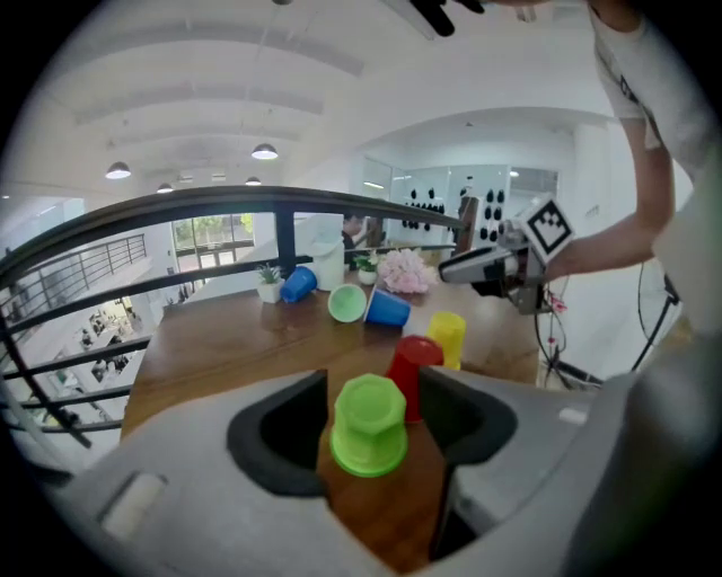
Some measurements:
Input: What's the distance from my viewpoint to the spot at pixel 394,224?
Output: It's roughly 406.8 centimetres from the lens.
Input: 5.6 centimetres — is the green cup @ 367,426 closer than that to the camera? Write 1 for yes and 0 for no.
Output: 0
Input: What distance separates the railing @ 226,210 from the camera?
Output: Approximately 36.6 centimetres.
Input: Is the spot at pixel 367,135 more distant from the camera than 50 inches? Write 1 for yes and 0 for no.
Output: 1
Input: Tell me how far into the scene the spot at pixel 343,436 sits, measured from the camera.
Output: The spot at pixel 343,436 sits about 10.3 centimetres away.
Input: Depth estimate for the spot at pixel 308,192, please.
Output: Its depth is about 49.4 centimetres.
